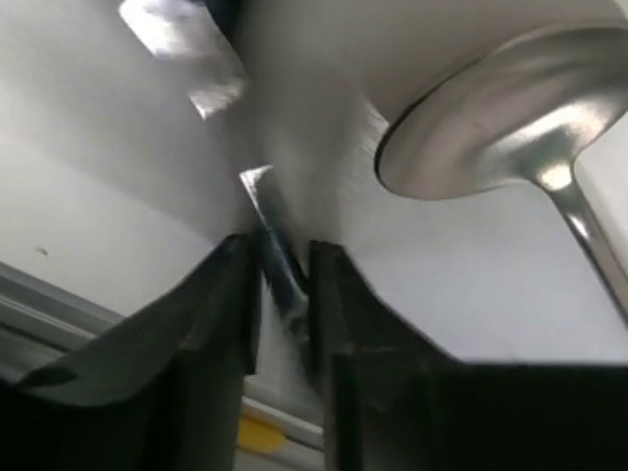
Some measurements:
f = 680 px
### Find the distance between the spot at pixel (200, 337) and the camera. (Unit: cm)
~9.0 centimeters.

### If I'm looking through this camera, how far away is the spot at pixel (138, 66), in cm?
~11.5 centimeters.

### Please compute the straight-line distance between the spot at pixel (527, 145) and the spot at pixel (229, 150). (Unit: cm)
~5.5 centimeters.

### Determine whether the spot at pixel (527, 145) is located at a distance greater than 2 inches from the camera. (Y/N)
Y.

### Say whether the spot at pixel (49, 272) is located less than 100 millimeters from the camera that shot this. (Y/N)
N.

